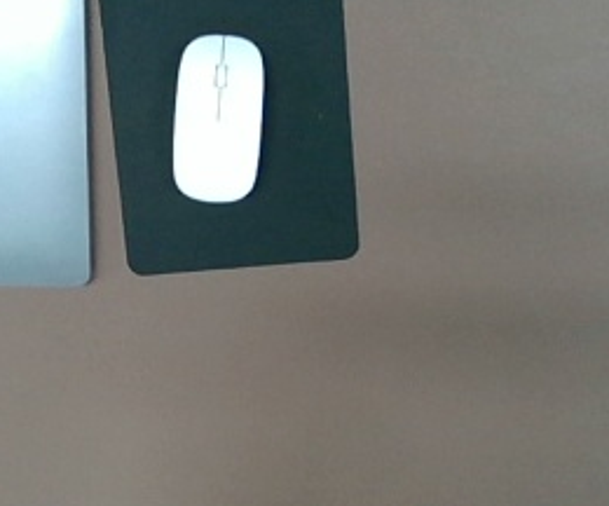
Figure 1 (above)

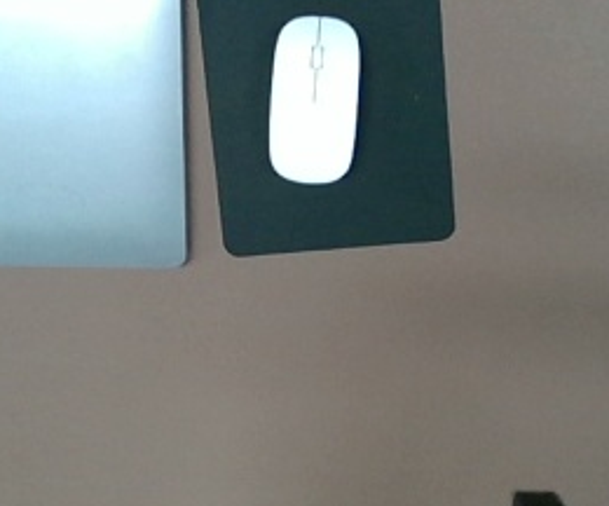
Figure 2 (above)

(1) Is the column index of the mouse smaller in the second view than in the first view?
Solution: no
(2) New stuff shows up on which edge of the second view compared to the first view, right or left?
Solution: left
